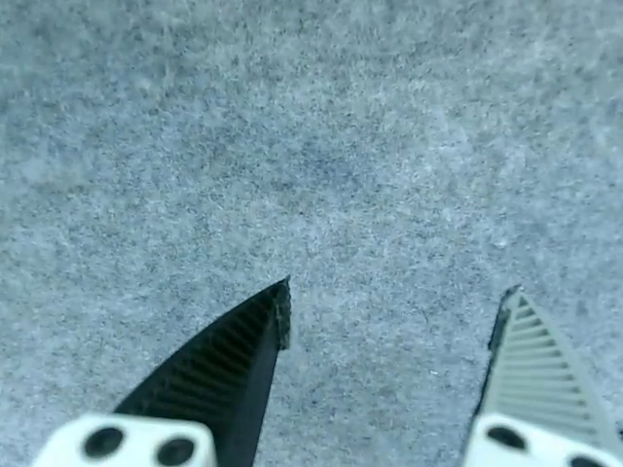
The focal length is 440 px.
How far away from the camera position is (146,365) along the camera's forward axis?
0.621 ft

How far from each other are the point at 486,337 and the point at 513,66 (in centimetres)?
9.9

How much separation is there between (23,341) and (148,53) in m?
0.135

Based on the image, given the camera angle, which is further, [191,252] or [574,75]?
[191,252]

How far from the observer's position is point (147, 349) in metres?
0.186

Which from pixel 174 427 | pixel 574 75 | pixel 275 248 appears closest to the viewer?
pixel 174 427

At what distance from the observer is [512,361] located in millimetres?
94

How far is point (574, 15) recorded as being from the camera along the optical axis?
0.405 ft

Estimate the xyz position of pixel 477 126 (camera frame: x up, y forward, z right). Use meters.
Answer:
(0.034, 0.138, 0.053)

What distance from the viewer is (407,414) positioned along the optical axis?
0.630ft

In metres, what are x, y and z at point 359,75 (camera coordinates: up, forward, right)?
(0.048, 0.134, 0.015)

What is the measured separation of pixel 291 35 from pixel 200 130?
0.137 feet

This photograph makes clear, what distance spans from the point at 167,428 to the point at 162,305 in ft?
0.347

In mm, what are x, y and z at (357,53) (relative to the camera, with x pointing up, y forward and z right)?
(54, 131, 14)

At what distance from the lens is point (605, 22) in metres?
0.124

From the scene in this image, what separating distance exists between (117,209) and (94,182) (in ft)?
0.039

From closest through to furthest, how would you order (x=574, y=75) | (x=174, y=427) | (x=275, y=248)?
1. (x=174, y=427)
2. (x=574, y=75)
3. (x=275, y=248)

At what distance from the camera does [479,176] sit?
14.5cm

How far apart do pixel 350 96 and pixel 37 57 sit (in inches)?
3.91

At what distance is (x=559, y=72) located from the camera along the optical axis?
13.0 centimetres

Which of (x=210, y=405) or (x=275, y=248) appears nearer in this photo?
(x=210, y=405)

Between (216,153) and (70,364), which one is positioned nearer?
(216,153)

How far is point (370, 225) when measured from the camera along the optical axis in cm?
15.5
